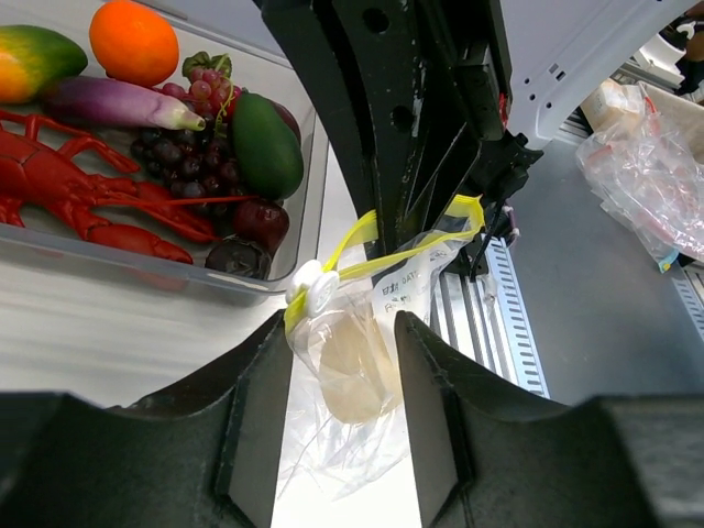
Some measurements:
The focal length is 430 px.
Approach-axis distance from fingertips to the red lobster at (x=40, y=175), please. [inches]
7.6 inches ahead.
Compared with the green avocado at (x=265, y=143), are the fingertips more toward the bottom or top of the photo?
The fingertips are closer to the bottom edge than the green avocado at (x=265, y=143).
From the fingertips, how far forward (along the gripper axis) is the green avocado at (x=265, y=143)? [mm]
Approximately 248 millimeters.
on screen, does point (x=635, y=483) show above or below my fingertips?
Point (x=635, y=483) appears below the fingertips in the image.
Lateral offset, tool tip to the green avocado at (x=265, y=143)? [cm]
Estimate: 7.8 centimeters to the left.
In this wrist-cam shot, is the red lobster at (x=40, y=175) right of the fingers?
No
